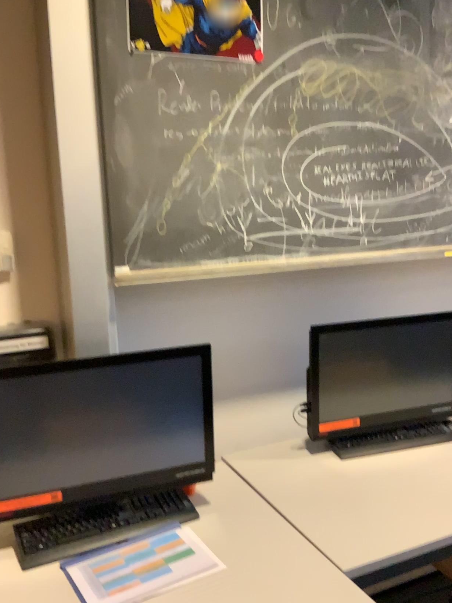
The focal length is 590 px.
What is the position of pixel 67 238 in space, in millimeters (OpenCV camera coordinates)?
(-443, -174, 1657)

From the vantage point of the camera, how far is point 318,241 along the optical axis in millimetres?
1995

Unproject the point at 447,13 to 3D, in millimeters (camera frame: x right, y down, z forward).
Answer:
(796, -1035, 2087)

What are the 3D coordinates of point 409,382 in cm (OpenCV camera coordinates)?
(64, 28, 205)

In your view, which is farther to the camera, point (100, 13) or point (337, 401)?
point (337, 401)

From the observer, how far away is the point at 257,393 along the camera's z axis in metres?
2.27

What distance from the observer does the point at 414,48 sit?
6.72 feet

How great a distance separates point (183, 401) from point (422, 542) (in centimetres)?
70

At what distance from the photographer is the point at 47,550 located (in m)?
1.46

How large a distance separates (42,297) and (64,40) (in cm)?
76

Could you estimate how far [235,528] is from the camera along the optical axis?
1541 millimetres

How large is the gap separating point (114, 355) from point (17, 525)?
0.50 m

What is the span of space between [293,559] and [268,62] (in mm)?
1418

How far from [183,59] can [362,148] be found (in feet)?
2.24

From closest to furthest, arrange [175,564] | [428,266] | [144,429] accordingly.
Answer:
[175,564] < [144,429] < [428,266]

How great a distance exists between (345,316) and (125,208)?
108cm

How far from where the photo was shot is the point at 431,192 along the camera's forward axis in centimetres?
216

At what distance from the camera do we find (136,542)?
1486mm

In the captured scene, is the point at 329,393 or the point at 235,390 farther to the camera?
the point at 235,390

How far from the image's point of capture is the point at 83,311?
1.70 meters

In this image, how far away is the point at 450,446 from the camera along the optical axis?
6.57 ft

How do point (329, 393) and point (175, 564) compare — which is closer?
point (175, 564)

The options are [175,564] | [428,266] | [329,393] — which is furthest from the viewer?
[428,266]
